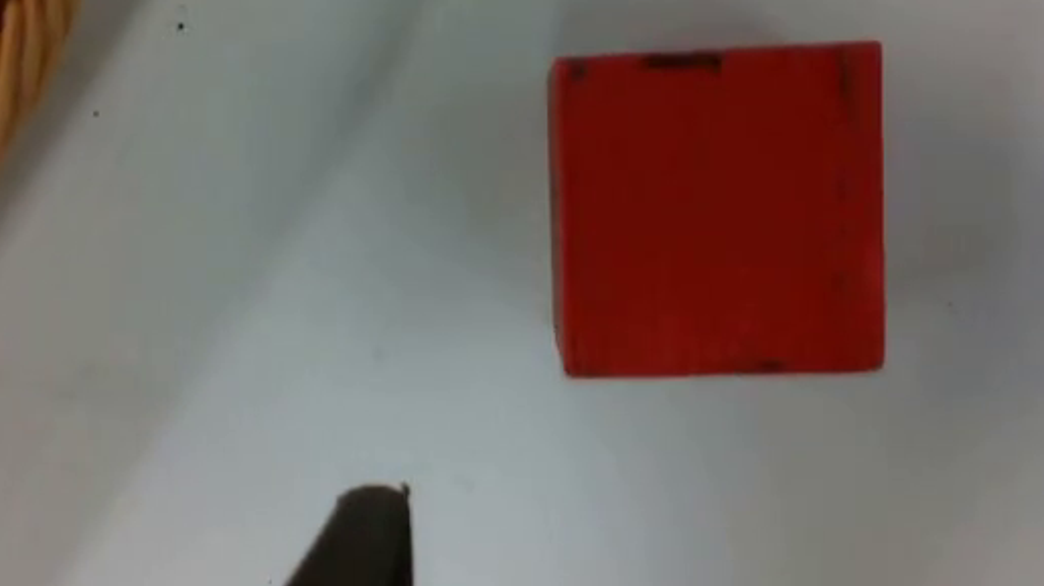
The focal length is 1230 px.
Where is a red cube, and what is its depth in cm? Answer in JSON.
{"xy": [720, 197], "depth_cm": 19.0}
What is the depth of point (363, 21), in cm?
24.0
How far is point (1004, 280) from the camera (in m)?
0.24
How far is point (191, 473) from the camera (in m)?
0.25
